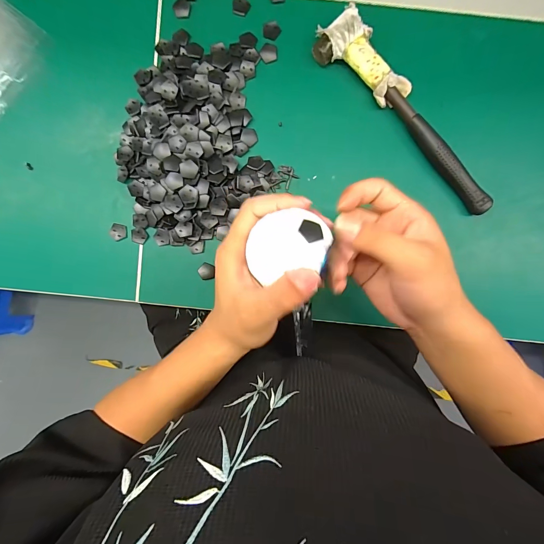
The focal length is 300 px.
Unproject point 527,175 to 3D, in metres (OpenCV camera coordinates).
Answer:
(0.291, -0.110, 0.346)

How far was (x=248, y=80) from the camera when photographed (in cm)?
33.1

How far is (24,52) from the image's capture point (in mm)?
330

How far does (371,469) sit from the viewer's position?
17.7cm

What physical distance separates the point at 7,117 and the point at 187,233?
0.771ft

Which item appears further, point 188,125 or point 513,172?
point 513,172

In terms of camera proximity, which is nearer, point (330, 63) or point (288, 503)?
point (288, 503)

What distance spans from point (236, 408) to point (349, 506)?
0.098 meters

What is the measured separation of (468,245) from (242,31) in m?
0.344

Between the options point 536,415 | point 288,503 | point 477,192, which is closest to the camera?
point 288,503

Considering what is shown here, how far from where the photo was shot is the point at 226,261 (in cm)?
22.9

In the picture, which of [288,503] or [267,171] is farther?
[267,171]

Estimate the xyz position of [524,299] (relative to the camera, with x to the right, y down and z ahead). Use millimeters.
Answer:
(293, 32, 351)

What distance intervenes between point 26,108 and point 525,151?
0.560 m

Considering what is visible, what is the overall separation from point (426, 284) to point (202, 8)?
36.1cm

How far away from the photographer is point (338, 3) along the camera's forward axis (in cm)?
32.4

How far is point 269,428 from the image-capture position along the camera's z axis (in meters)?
0.204

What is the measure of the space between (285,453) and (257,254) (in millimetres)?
129

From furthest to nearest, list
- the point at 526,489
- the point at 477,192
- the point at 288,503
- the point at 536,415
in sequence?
the point at 477,192 > the point at 536,415 > the point at 526,489 > the point at 288,503

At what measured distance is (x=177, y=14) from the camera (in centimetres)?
32.5

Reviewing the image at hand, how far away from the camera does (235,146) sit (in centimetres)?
33.3

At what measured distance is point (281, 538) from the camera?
0.147m

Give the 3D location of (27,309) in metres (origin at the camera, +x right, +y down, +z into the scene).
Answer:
(-0.808, 0.125, 1.001)
